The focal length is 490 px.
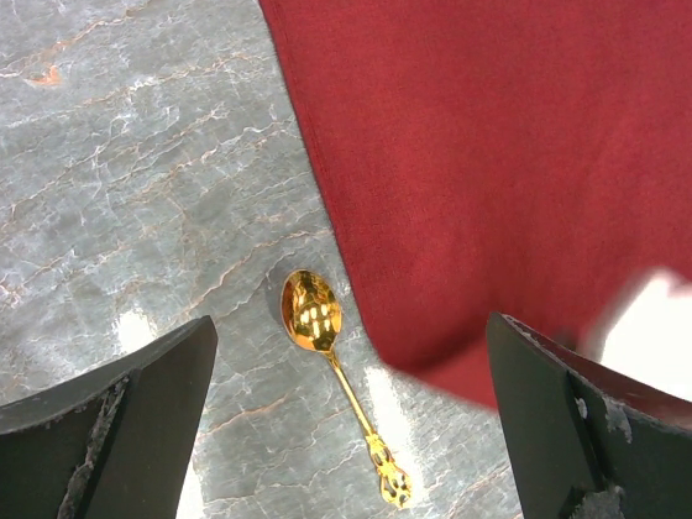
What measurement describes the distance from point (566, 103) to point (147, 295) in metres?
0.382

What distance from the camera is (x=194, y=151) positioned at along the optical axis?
1.125ft

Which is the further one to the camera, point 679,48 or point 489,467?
point 679,48

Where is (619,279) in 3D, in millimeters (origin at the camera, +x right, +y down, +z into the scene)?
(253, 19, 440)

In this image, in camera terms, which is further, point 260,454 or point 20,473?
point 260,454

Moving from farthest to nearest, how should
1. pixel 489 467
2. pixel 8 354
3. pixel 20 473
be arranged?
pixel 489 467
pixel 8 354
pixel 20 473

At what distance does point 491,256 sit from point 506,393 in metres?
0.287

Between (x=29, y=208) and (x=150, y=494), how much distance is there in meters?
0.279

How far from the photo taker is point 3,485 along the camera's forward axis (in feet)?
0.199

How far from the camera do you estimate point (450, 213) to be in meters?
0.394

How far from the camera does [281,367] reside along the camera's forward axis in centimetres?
35.3

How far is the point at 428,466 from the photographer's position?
382mm

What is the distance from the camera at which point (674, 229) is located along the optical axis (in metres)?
0.458

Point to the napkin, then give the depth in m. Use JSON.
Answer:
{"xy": [509, 130], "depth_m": 0.410}

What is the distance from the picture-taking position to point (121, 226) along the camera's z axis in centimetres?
32.8

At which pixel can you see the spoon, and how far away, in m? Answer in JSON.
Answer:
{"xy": [312, 313], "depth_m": 0.328}

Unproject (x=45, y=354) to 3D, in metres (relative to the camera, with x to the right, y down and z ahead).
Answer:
(-0.194, 0.061, 0.312)

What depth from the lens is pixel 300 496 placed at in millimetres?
354

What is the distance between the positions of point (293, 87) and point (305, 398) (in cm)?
23.2
